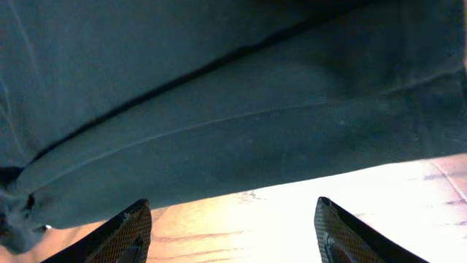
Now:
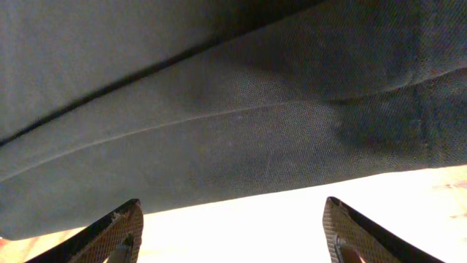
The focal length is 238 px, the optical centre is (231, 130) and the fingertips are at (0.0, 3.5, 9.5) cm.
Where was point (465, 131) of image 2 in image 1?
[450, 127]
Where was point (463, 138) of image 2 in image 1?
[448, 133]
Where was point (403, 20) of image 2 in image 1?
[392, 36]
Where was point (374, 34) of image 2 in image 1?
[368, 47]
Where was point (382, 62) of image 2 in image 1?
[375, 70]
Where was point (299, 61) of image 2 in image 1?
[306, 72]
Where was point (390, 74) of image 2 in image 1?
[383, 80]
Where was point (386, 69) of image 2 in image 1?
[379, 76]
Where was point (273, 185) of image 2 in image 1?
[289, 177]
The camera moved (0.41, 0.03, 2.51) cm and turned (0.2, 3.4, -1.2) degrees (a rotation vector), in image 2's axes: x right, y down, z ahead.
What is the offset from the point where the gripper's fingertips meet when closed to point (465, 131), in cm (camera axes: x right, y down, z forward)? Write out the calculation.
In image 1: (450, 127)
Lens distortion: small
Without the rotation = (450, 127) rotated by (-0.2, -3.4, 1.2) degrees = (425, 132)
Shift in x = 425 - 465 = -40 px
Pixels from centre = 425 - 231 = 194 px
Depth = (focal length · move right - pixels from centre · move ahead) / shift = (238 · 0.41 - 194 · 2.51) / (-40) = (97.58 - 486.94) / (-40) = -389.36 / (-40) = 9.7 cm
Right of the camera = (x - centre x) · depth / focal length = (465 - 231) · 9.7 / 238 = 9.5 cm
Down from the camera = (y - centre y) · depth / focal length = (131 - 130) · 9.7 / 238 = 0.0 cm
From the fingertips = (right, down, depth) - fingertips = (9.5, 0.0, 9.7) - (0.0, 3.5, 9.5) = (9.5, -3.5, 0.2) cm
Between the fingers? no
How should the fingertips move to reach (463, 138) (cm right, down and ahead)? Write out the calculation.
In image 1: (448, 133)
Lens distortion: small
Without the rotation = (448, 133) rotated by (-0.2, -3.4, 1.2) degrees = (423, 138)
Shift in x = 423 - 463 = -40 px
Pixels from centre = 423 - 231 = 192 px
Depth = (focal length · move right - pixels from centre · move ahead) / shift = (238 · 0.41 - 192 · 2.51) / (-40) = (97.58 - 481.92) / (-40) = -384.34 / (-40) = 9.6 cm
Right of the camera = (x - centre x) · depth / focal length = (463 - 231) · 9.6 / 238 = 9.4 cm
Down from the camera = (y - centre y) · depth / focal length = (138 - 130) · 9.6 / 238 = 0.3 cm
From the fingertips = (right, down, depth) - fingertips = (9.4, 0.3, 9.6) - (0.0, 3.5, 9.5) = (9.4, -3.2, 0.1) cm
Between the fingers? no
